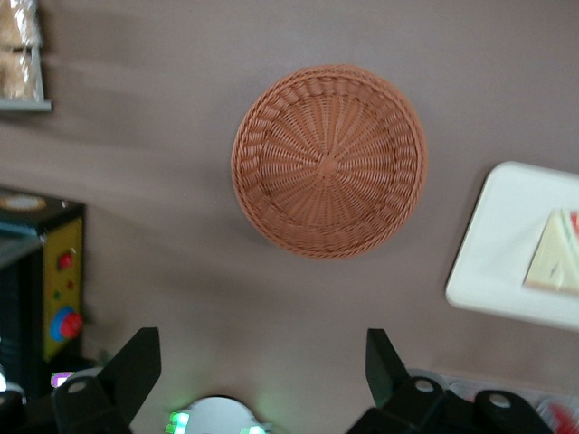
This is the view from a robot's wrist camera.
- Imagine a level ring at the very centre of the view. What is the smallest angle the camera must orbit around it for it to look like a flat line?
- 73°
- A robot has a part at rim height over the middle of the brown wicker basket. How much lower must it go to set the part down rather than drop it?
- 4 cm
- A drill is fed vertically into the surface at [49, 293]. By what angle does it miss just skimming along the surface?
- 0°
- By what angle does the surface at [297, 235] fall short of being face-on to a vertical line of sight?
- 49°
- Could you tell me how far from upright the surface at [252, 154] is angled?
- 36°
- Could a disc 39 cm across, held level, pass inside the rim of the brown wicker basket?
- no
